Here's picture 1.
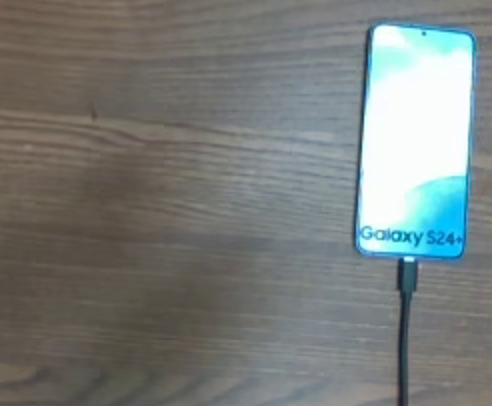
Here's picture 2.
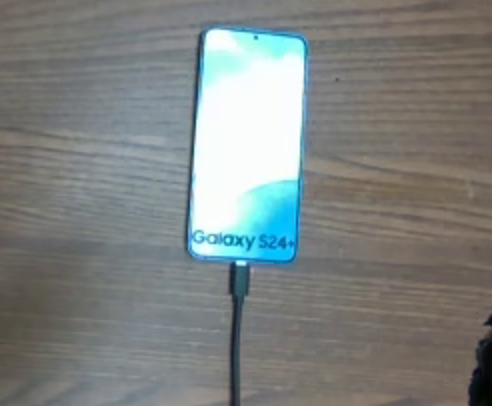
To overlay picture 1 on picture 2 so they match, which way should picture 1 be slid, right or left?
Left.
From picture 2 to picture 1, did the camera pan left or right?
Left.
